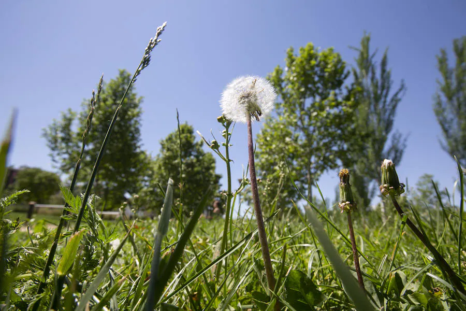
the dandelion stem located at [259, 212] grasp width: 0.4 centimeters
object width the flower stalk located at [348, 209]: 0.8 centimeters
